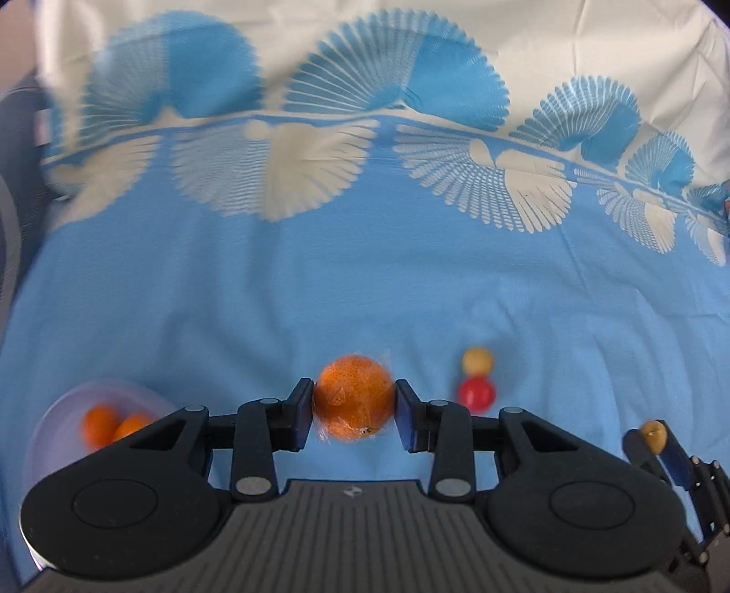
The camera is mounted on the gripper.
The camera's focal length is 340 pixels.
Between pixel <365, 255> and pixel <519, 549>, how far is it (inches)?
The straight-line distance between pixel <519, 549> and pixel <365, 255> is 11.0 inches.
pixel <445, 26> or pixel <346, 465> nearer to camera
Of pixel <445, 26> and pixel <346, 465>, nearest the camera position is pixel <346, 465>.
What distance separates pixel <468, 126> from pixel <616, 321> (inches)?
The Euclidean distance from pixel <468, 126> to pixel <616, 321> measures 11.1 inches.
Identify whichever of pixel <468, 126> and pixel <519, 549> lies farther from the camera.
Seen from the camera, of pixel <468, 126> and pixel <519, 549> the further one is pixel <468, 126>.
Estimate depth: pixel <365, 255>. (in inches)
The depth of pixel <365, 255> is 12.0 inches.
